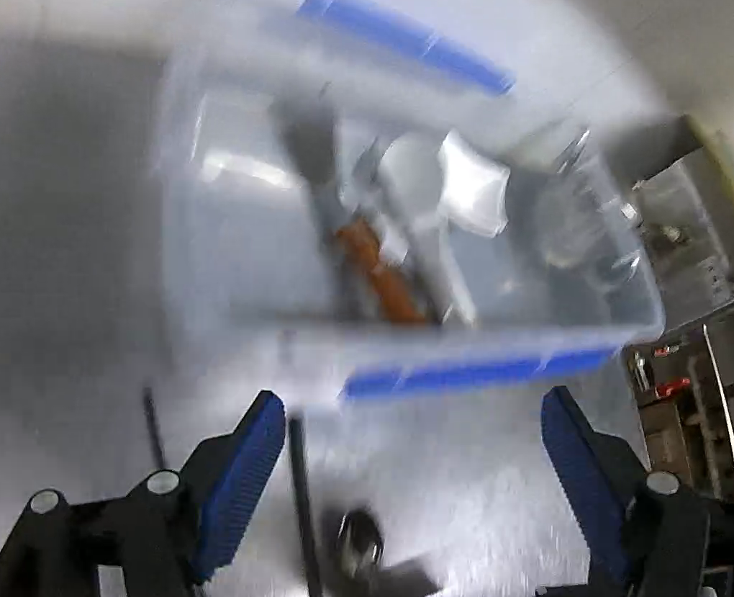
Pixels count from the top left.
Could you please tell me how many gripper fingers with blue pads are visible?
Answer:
There are two gripper fingers with blue pads.
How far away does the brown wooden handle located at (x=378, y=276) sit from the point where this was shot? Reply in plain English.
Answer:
Measured from the camera, the brown wooden handle located at (x=378, y=276) is 35.7 centimeters away.
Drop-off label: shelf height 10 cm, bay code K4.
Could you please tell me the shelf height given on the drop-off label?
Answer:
The shelf height on the label is 10 cm.
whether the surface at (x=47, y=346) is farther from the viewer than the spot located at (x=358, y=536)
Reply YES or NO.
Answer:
NO
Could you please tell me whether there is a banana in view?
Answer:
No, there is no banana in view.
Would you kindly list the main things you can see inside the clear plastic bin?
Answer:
A flat tool with a brown handle, a white spoon-like utensil, a white piece and something clear
